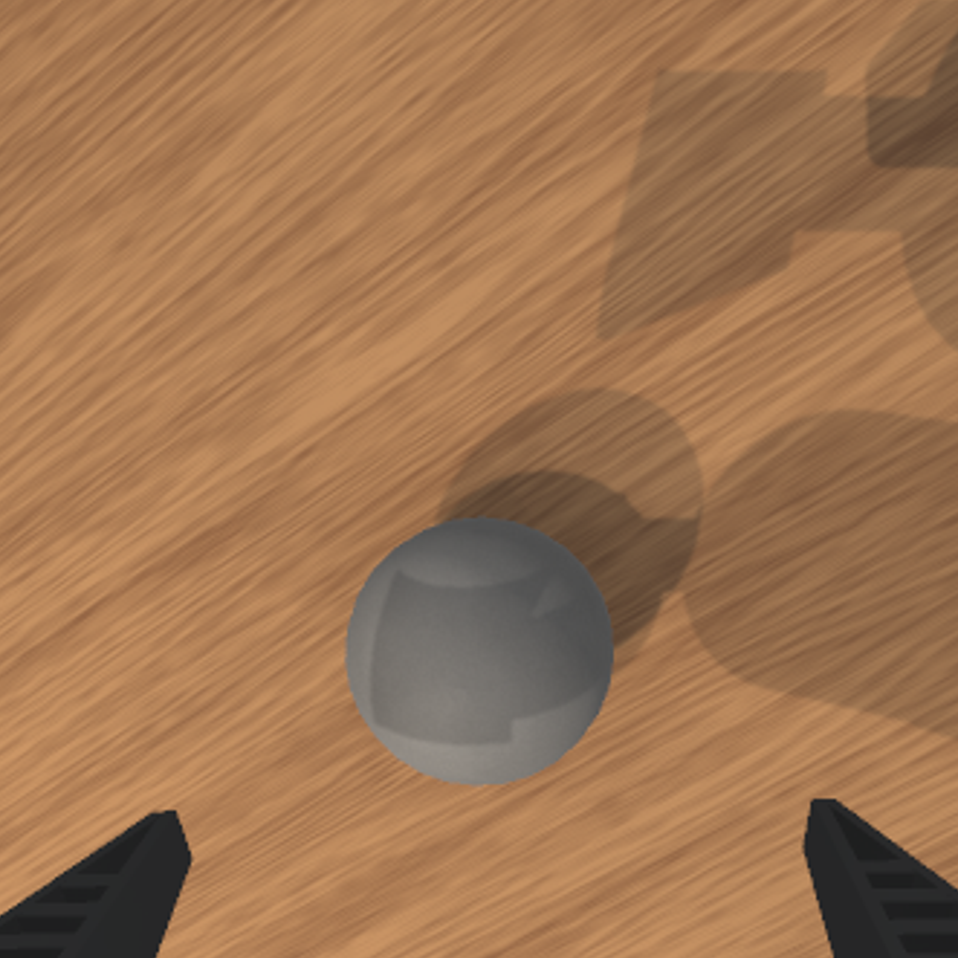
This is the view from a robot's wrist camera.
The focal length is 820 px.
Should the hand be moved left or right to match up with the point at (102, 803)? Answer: Left
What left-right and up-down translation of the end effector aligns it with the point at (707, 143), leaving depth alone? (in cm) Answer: Right by 4.9 cm, up by 8.8 cm
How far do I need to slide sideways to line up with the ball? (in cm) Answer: Left by 0.6 cm
